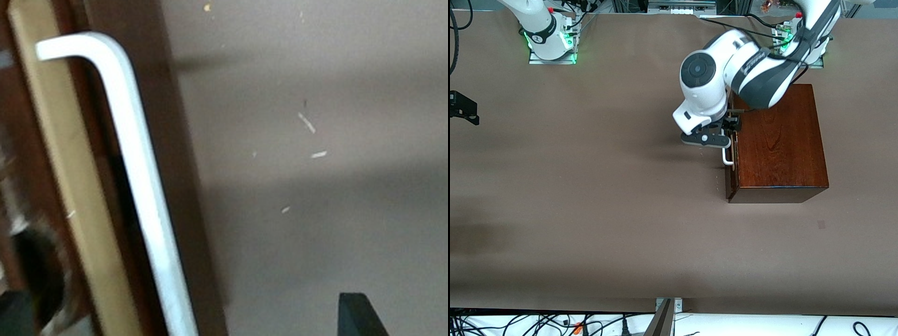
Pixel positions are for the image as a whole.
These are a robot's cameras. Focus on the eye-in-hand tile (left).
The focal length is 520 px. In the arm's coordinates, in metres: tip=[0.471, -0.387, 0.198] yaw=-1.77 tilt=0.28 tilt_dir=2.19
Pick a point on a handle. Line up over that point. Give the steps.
Handle: pixel (137, 196)
Where the gripper would land: (260, 114)
Error right in the image: about -0.030 m
Error up in the image: about 0.014 m, after correcting for the viewing angle (in raw pixels, the point is below the landing spot)
Image right, in the arm's axes = (cos(yaw), sin(yaw)) = (cos(-1.77), sin(-1.77)) = (-0.198, -0.980)
Image up, in the arm's axes = (-sin(yaw), cos(yaw)) = (0.980, -0.198)
Move = error right * image right + error up * image up = -0.030 * (-0.198, -0.980) + 0.014 * (0.980, -0.198) = (0.020, 0.027) m
Goal = tip + move = (0.471, -0.387) + (0.020, 0.027) = (0.491, -0.360) m
Length of the move = sqrt(0.020^2 + 0.027^2) = 0.034 m
Lined up already (within 0.02 m)? 0.034 >= 0.02, so no
